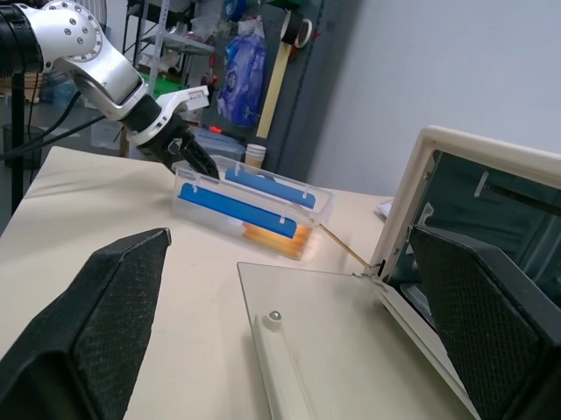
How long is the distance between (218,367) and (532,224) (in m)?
0.345

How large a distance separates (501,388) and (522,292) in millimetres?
19

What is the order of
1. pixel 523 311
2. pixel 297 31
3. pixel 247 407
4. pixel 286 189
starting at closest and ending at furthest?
pixel 523 311, pixel 247 407, pixel 286 189, pixel 297 31

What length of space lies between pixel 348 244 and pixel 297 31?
0.869 m

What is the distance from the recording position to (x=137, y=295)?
3.02 inches

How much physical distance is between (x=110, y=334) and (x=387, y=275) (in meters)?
0.324

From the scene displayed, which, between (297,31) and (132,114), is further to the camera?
(297,31)

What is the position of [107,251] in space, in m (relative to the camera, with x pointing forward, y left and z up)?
(0.073, 0.036, -0.009)

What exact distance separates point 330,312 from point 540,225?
0.241 meters

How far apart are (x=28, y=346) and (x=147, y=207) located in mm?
442

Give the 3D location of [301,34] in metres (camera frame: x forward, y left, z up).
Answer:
(1.129, -0.082, 0.576)

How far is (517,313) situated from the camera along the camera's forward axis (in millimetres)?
60

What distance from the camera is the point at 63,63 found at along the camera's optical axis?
339 millimetres

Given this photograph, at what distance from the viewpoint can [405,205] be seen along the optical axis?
333 mm

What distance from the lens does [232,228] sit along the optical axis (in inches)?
17.95

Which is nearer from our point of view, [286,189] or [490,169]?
[490,169]

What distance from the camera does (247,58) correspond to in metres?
1.251

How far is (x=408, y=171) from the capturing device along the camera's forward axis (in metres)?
0.325

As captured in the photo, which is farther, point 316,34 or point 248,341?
point 316,34

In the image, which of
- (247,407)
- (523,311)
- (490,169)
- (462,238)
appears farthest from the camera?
(490,169)

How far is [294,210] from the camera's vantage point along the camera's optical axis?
413mm

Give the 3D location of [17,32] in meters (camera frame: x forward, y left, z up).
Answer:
(0.296, 0.224, 0.153)

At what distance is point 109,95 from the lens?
367 millimetres
